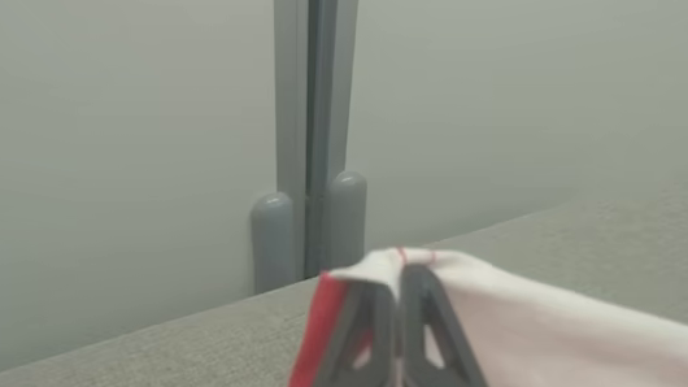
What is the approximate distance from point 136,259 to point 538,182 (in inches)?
18.04

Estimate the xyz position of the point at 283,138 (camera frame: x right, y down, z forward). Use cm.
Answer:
(-4.9, -4.6, 54.8)

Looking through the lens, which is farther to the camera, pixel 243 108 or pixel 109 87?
pixel 243 108

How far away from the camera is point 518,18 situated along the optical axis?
0.599m

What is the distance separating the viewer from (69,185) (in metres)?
0.473

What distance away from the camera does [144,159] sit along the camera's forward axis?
1.610 ft

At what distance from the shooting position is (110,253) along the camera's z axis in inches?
20.34

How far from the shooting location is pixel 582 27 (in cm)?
64.3

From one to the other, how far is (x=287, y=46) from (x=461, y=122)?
8.35 inches

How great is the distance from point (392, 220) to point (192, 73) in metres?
0.274

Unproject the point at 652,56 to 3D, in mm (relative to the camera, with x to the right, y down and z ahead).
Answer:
(359, -161, 719)

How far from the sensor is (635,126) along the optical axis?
0.778 m

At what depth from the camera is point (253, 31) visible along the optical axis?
1.590ft

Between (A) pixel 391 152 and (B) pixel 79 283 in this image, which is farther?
(A) pixel 391 152

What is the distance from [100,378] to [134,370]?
0.45 inches

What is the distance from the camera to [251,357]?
24.1 centimetres

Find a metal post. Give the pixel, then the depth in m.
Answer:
(313,4), 0.512 m

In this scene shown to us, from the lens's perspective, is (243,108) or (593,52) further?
(593,52)
